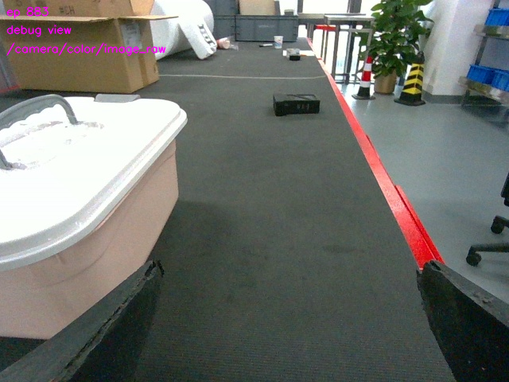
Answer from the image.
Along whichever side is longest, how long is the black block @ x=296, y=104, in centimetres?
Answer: 14.7cm
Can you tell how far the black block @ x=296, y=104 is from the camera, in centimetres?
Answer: 95.9cm
